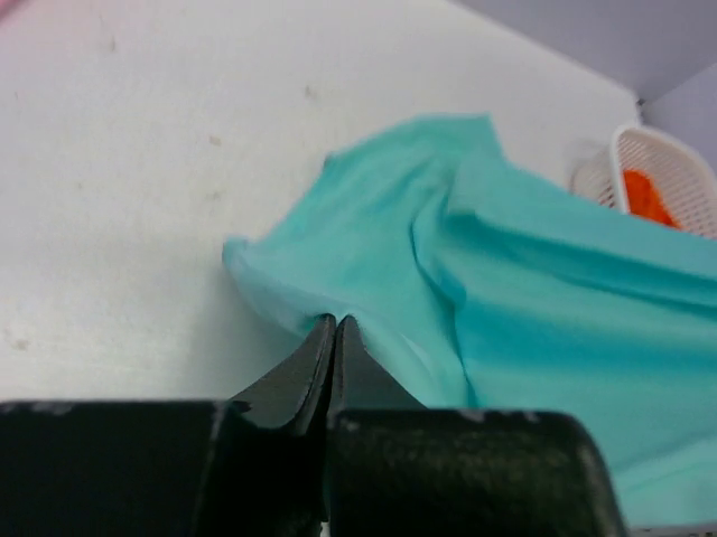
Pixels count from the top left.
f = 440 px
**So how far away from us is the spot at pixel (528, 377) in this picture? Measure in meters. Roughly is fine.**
Depth: 0.40 meters.

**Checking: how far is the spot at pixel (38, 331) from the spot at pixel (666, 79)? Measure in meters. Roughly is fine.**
That's roughly 0.98 meters.

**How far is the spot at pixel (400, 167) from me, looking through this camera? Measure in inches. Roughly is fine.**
Roughly 19 inches.

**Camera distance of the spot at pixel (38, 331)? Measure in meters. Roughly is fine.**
Roughly 0.31 meters.

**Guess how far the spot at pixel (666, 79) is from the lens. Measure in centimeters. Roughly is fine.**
The camera is 77 centimeters from the spot at pixel (666, 79).

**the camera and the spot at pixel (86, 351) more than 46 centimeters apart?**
No.

